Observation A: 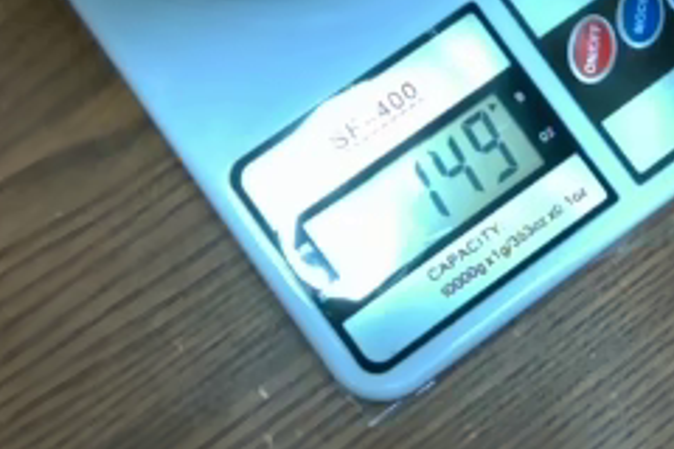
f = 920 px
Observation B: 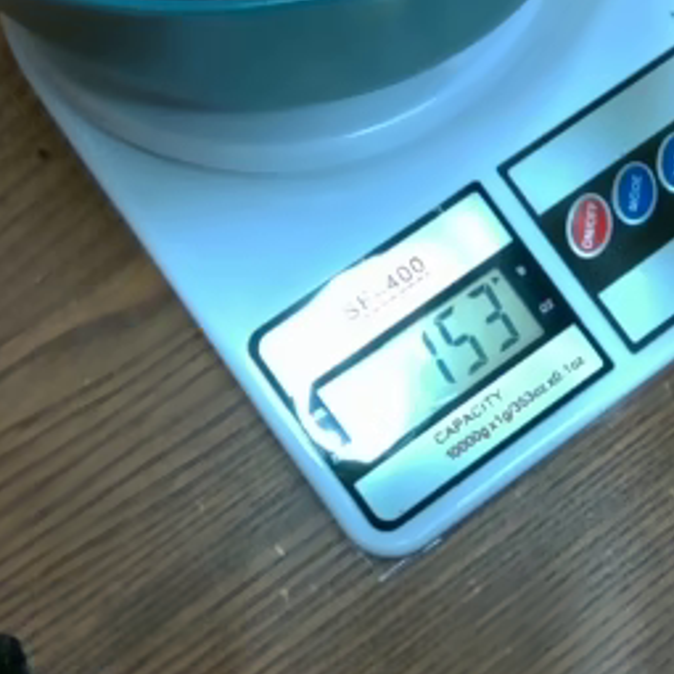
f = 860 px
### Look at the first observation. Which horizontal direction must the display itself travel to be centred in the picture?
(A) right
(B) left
(B)

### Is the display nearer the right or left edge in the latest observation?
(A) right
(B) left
(A)

